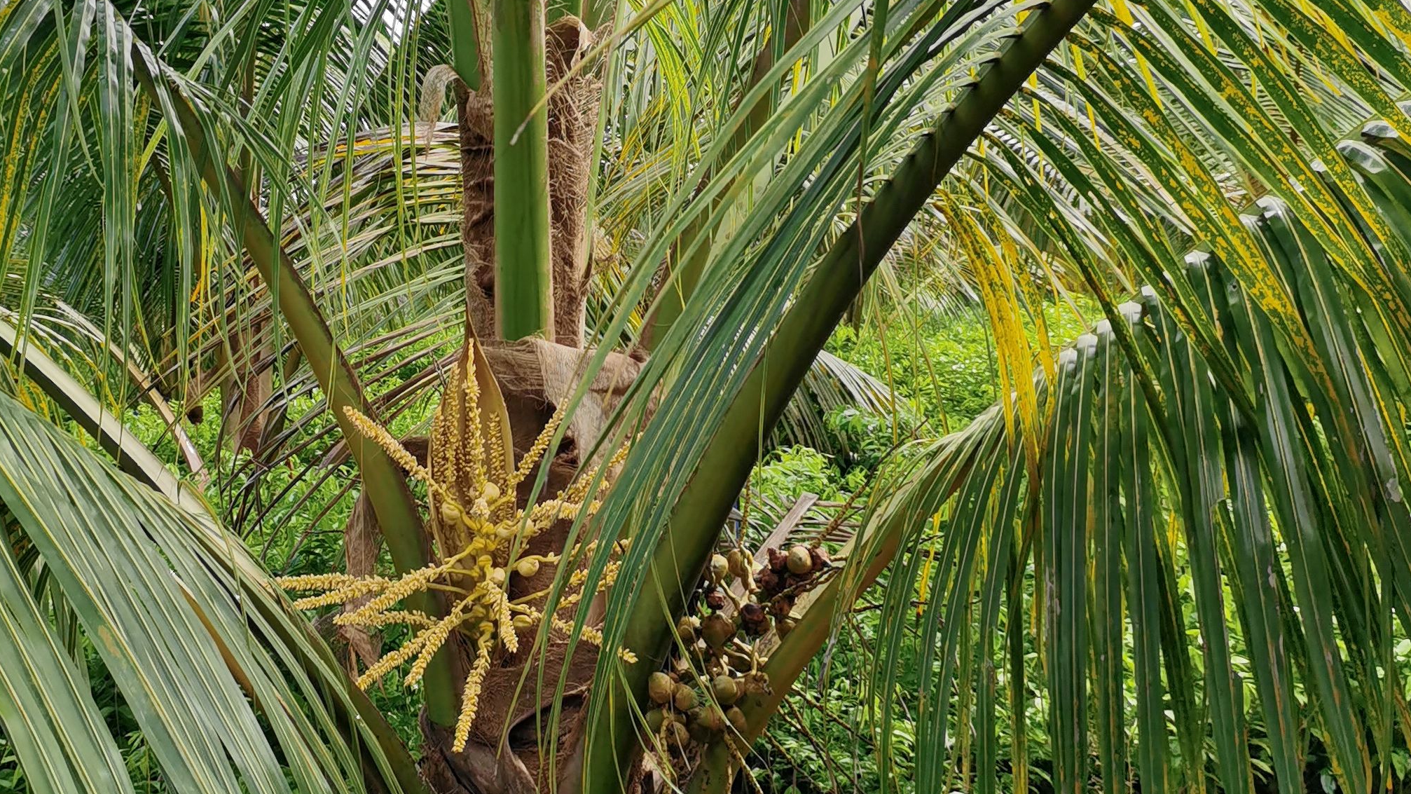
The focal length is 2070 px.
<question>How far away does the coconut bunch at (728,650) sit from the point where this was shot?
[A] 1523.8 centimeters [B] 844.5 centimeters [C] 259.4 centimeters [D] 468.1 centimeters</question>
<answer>[C] 259.4 centimeters</answer>
